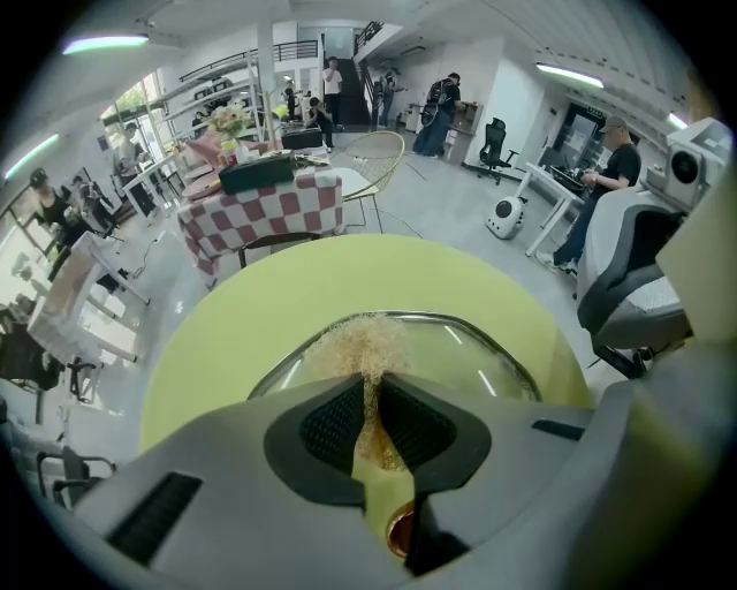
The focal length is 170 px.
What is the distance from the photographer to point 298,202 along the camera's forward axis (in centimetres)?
56.9

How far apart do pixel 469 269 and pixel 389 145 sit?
4.282 meters

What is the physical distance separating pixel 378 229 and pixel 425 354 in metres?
1.446

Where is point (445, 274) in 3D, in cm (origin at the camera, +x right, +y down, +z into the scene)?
(10.2, -2.1, 22.6)

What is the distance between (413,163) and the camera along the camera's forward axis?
107.72 inches

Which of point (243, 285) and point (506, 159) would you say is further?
point (506, 159)

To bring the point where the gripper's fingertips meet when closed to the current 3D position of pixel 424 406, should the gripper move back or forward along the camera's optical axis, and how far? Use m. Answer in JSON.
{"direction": "back", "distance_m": 0.042}

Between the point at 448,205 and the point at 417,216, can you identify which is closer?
the point at 417,216

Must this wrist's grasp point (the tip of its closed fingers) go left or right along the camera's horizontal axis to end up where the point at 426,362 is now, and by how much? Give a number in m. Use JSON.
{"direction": "right", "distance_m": 0.048}

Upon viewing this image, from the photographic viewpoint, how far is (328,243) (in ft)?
0.792

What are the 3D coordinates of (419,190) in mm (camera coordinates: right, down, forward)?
(654, -1308, 2056)

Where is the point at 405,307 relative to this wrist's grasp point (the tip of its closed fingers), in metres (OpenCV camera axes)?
(0.033, -0.035, 0.082)

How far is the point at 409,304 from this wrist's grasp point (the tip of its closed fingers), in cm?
9.9

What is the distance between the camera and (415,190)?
2038 mm

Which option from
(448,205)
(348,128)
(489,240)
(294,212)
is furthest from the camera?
(348,128)

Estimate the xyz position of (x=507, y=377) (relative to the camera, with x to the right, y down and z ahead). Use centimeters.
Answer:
(15.0, 9.5, 14.9)

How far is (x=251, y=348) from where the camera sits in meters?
0.149

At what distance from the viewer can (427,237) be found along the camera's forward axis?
1.506m

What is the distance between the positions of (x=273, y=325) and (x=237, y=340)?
4.2 centimetres

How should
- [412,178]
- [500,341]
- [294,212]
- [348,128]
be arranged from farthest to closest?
[348,128] > [412,178] > [294,212] > [500,341]

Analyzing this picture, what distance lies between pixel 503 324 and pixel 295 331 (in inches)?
9.66

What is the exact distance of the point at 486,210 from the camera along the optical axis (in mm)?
1968

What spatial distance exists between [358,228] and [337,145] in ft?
10.089

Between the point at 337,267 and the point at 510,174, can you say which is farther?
the point at 510,174

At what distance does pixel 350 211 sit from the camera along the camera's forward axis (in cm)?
159.2

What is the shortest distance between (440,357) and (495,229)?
203.9 cm

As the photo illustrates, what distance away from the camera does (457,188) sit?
2.272m
